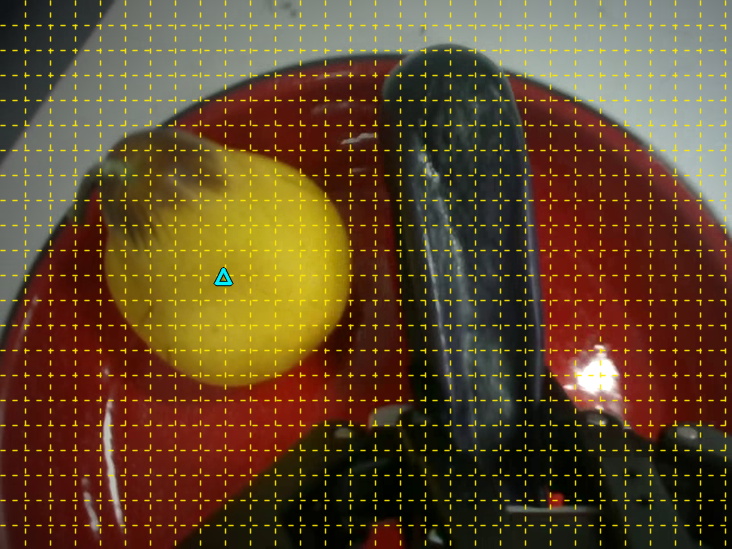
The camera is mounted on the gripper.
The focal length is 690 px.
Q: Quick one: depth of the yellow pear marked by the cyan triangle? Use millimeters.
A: Approx. 193mm
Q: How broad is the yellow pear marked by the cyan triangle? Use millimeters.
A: Approx. 84mm
